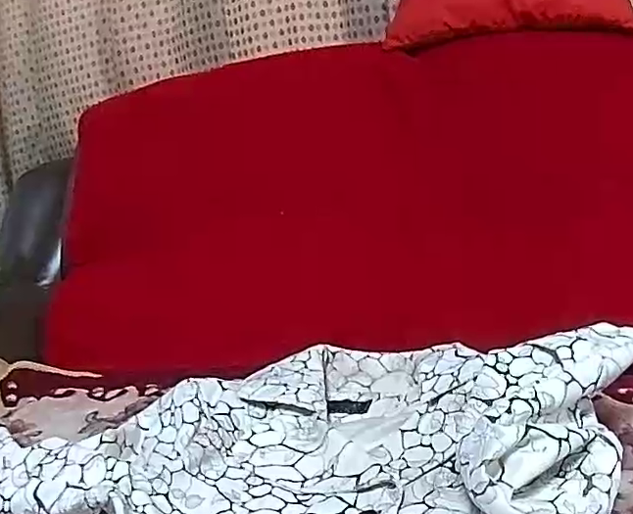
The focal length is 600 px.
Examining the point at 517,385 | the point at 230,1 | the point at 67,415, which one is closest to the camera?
the point at 517,385

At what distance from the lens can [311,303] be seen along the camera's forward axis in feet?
2.771

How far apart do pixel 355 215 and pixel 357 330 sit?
17.4 cm

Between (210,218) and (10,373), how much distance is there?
441mm

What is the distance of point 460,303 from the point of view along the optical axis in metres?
0.776

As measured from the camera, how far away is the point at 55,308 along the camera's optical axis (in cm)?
102.1

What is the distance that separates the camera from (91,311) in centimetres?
98.2

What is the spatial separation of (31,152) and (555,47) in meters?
1.213

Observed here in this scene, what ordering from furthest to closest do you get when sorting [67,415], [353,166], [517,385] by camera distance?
1. [353,166]
2. [67,415]
3. [517,385]

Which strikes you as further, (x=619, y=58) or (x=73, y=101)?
(x=73, y=101)

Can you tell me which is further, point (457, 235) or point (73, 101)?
point (73, 101)

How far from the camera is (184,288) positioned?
3.049ft

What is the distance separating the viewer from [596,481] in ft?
1.276

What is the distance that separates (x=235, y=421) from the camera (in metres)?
0.603

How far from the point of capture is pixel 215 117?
102.7 centimetres

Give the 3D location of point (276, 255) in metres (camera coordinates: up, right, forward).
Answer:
(0.004, -0.058, 0.893)

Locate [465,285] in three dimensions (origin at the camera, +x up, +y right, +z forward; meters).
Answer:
(-0.036, 0.197, 0.784)

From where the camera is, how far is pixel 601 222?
0.744 m

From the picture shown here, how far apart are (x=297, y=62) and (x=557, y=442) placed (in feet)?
2.643

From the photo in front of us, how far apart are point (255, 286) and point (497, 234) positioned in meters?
0.351

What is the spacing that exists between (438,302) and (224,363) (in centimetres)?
31.4

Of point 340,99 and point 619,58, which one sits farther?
point 340,99

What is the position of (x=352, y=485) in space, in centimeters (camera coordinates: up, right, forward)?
(-19.4, 2.8, 49.0)
